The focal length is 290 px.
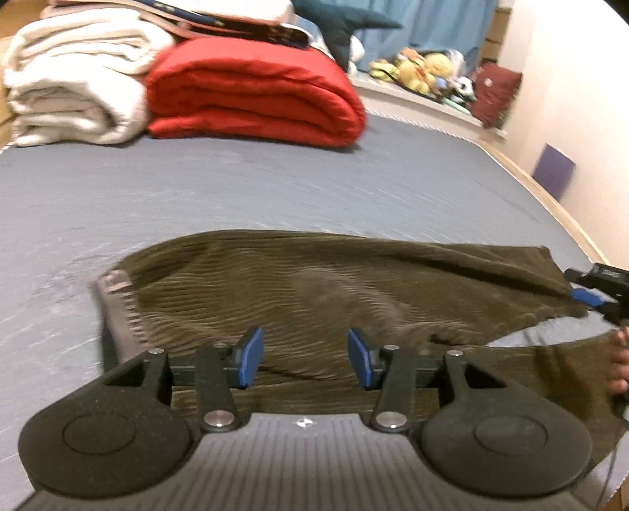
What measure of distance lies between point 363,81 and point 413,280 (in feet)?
3.621

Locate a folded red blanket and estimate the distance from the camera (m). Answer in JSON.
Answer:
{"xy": [256, 94], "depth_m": 0.623}

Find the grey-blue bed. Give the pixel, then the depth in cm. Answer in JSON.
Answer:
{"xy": [236, 189], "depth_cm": 54.0}

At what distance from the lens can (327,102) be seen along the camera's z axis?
0.644 metres

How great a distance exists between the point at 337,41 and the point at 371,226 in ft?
2.090

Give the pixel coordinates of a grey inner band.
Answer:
[118, 315]

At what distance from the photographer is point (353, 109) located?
0.685 m

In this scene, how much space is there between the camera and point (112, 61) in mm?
499

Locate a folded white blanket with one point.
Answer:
(75,79)

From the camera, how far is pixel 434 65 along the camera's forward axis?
1.184 m

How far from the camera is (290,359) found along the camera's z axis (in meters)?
0.295

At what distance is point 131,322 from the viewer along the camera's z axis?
0.258 metres

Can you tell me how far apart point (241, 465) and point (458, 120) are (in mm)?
1639

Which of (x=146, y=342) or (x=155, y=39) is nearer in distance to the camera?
(x=146, y=342)

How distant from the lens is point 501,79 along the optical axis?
1059 millimetres

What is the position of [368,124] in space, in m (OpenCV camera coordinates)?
(0.237, -0.567, 1.066)

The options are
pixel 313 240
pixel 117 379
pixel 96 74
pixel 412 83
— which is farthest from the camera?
pixel 412 83

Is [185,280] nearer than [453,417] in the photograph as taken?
No

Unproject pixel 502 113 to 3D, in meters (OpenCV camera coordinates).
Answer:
(1.039, -0.819, 1.159)

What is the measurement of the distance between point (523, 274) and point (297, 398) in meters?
0.454

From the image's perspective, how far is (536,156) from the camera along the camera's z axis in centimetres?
126.6
